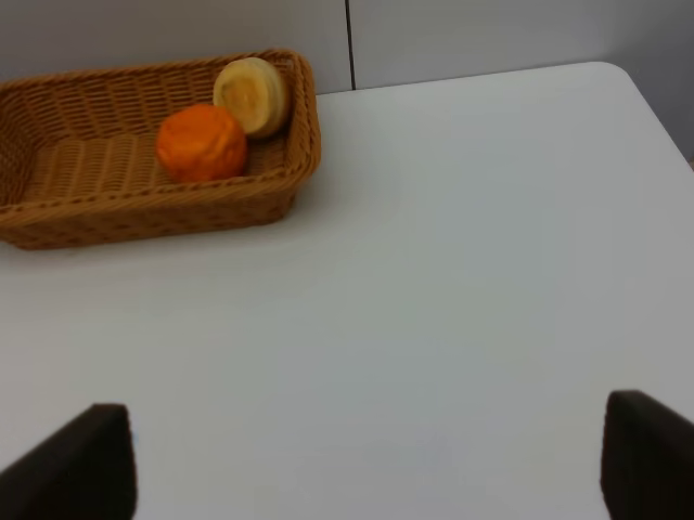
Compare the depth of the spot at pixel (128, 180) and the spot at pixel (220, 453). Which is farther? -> The spot at pixel (128, 180), by depth.
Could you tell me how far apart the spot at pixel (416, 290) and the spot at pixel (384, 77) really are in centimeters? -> approx 28.5 cm
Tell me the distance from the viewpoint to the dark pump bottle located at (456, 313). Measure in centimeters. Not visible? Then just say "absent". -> absent
